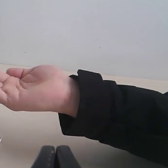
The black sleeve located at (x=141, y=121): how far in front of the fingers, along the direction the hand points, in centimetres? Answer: Roughly 15.4 cm.
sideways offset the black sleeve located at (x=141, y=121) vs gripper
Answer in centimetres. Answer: Around 10.7 cm to the right.
